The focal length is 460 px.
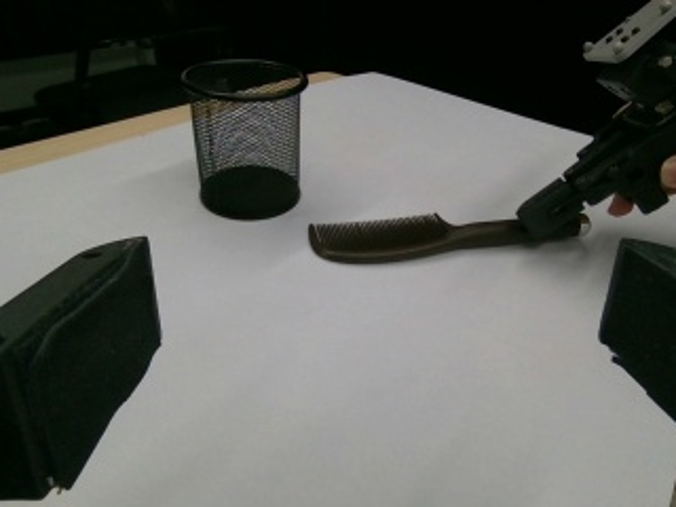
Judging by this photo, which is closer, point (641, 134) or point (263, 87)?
point (641, 134)

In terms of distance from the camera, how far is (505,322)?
0.29 m

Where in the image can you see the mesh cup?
[246,138]

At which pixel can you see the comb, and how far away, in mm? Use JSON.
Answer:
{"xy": [389, 235], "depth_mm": 346}

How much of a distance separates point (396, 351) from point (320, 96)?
0.44 m

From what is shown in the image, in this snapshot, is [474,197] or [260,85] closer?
[260,85]

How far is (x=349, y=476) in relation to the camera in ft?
0.67

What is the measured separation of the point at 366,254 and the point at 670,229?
285mm

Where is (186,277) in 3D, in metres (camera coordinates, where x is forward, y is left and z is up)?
(0.304, 0.099, -0.016)

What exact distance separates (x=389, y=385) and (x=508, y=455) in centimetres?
6.6

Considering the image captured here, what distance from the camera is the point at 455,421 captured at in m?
0.23

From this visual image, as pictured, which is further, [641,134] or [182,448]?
[641,134]

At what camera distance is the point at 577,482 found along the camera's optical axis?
0.679 feet

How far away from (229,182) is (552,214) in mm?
239

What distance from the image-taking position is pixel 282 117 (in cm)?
32.3

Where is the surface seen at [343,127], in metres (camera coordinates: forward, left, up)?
(0.528, -0.006, 0.145)

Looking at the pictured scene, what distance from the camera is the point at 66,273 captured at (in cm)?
7.3

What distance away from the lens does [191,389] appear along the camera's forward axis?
0.771ft

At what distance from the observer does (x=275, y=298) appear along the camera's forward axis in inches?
11.51
